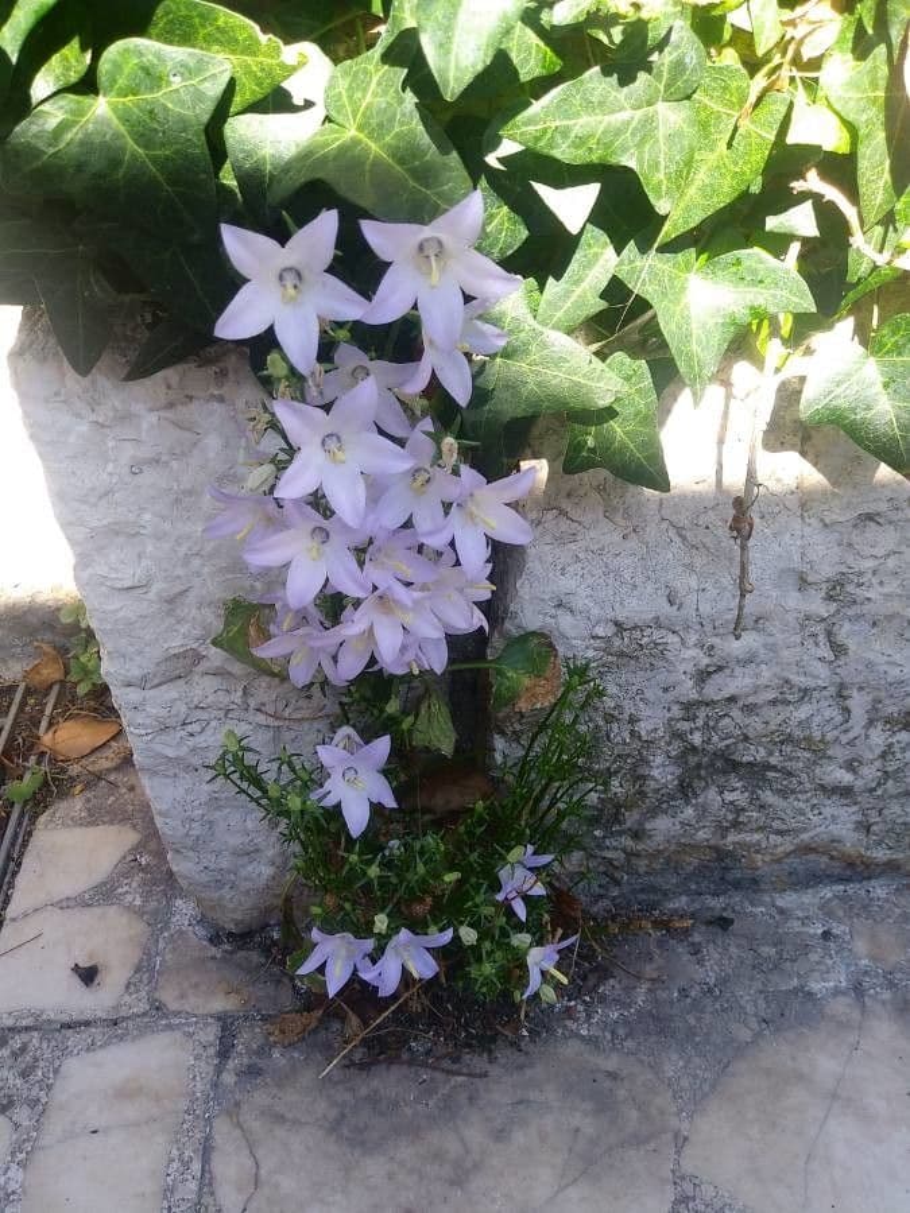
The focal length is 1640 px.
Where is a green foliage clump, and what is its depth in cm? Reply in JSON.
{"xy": [440, 841], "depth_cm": 93.1}
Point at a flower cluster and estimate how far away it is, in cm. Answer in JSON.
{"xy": [367, 454], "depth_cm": 76.6}
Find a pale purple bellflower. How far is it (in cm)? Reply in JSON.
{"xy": [287, 287], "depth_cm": 73.9}
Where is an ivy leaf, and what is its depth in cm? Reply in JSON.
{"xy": [624, 119], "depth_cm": 77.9}
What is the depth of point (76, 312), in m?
0.828
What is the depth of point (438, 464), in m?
0.796
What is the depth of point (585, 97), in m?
0.767
